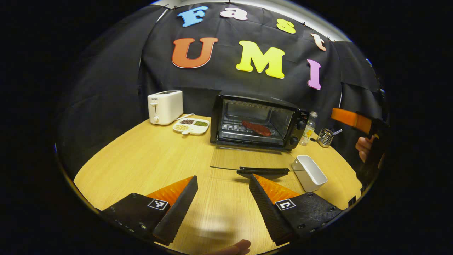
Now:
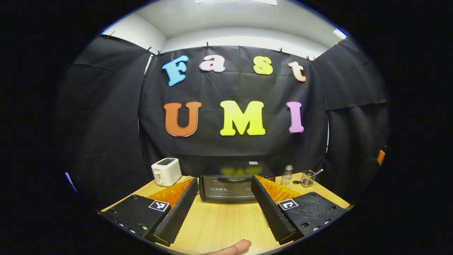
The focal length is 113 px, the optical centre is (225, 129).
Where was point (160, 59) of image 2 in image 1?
[176, 11]
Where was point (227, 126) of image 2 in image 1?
[245, 62]
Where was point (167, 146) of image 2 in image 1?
[170, 79]
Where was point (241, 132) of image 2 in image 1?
[259, 70]
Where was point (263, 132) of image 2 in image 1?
[282, 77]
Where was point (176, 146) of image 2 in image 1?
[180, 78]
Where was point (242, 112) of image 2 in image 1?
[263, 53]
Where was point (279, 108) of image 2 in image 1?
[299, 61]
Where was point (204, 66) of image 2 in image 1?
[225, 14]
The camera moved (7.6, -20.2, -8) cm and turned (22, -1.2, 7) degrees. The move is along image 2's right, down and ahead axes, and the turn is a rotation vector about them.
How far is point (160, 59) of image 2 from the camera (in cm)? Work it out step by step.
Same point in image 1: (176, 11)
Lens distortion: too large to triangulate
Depth by eye ≈ 77.6 cm
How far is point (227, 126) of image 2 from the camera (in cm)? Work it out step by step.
Same point in image 1: (245, 62)
Lens distortion: too large to triangulate
Depth by eye ≈ 80.8 cm
